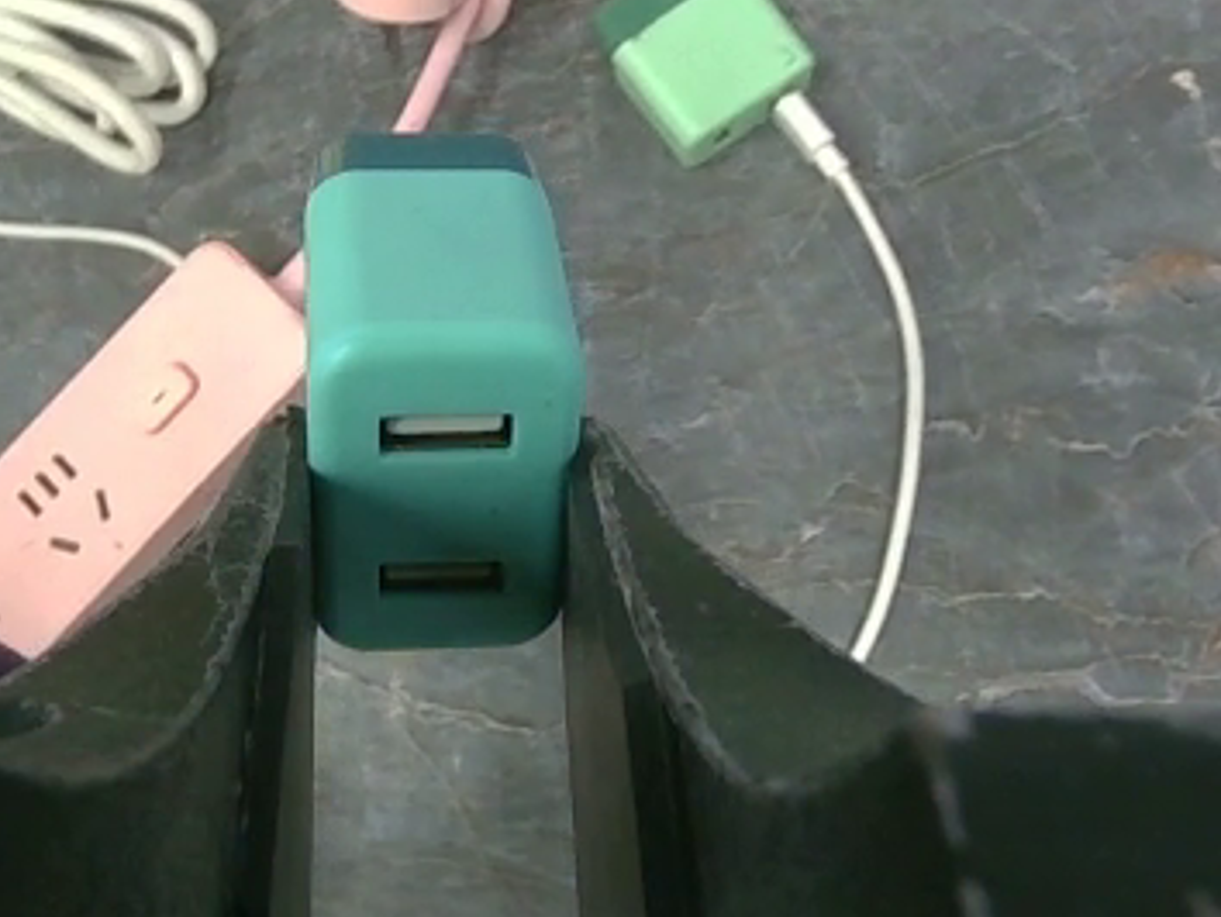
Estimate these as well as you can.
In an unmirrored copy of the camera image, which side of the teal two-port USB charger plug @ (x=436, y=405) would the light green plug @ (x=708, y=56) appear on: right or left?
right
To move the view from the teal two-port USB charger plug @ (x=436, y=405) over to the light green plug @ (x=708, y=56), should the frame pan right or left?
right
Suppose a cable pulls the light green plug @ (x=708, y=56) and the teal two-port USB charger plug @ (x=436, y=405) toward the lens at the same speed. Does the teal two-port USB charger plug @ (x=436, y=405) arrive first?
yes
